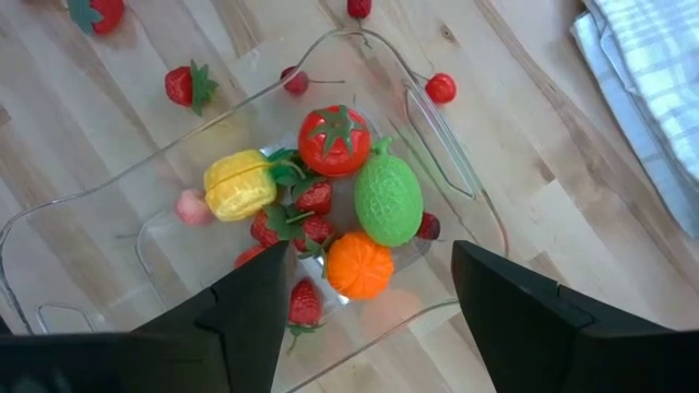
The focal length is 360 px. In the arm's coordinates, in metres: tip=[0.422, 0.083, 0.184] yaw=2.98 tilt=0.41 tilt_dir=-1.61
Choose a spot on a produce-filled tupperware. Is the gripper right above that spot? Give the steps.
Produce-filled tupperware: at (443, 124)
Going straight down, the gripper lands at: (372, 230)
Gap right in the picture: about 0.062 m
Gap up in the picture: about 0.088 m
Picture right, in the arm's axes = (cos(yaw), sin(yaw)) = (cos(2.98), sin(2.98)) = (-0.987, 0.161)
Picture up, in the arm's axes = (-sin(yaw), cos(yaw)) = (-0.161, -0.987)
Move = gap right * picture right + gap up * picture up = 0.062 * (-0.987, 0.161) + 0.088 * (-0.161, -0.987) = (-0.075, -0.077) m
Goal = tip + move = (0.422, 0.083) + (-0.075, -0.077) = (0.347, 0.006) m
Distance to move = sqrt((-0.075)^2 + (-0.077)^2) = 0.107 m
Lined up (within 0.02 m)? 0.107 >= 0.02, so no
